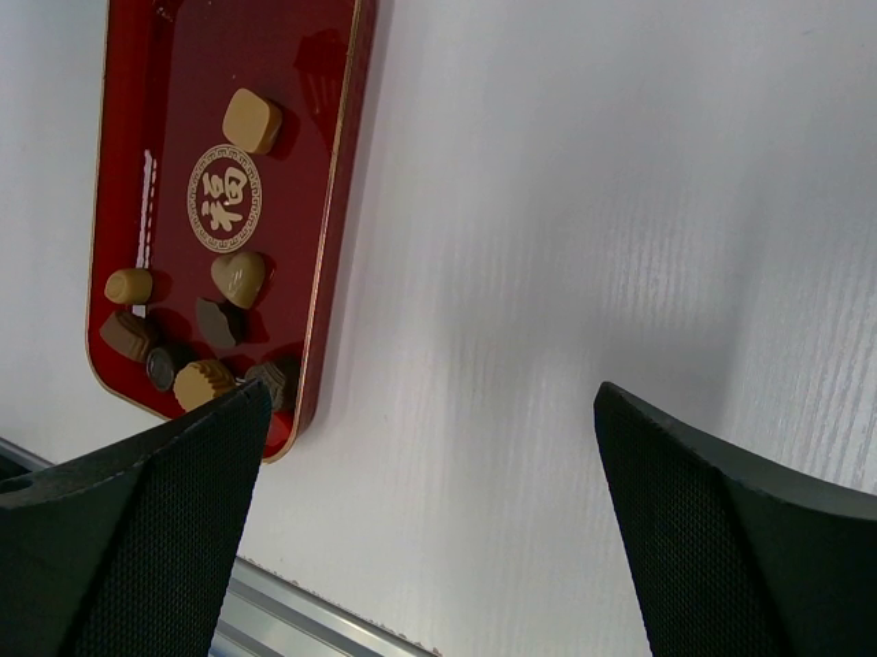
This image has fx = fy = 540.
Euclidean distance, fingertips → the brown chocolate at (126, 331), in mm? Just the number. 225
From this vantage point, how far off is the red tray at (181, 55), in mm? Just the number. 284
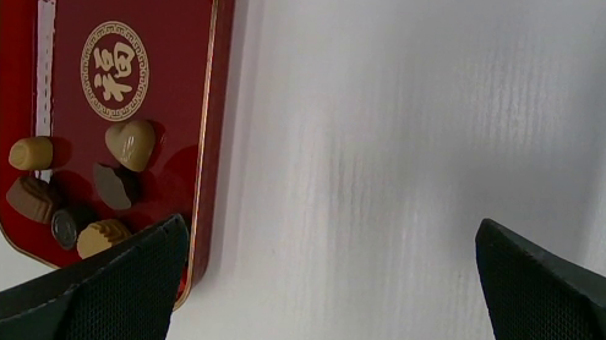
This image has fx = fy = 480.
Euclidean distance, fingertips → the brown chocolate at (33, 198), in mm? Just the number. 222
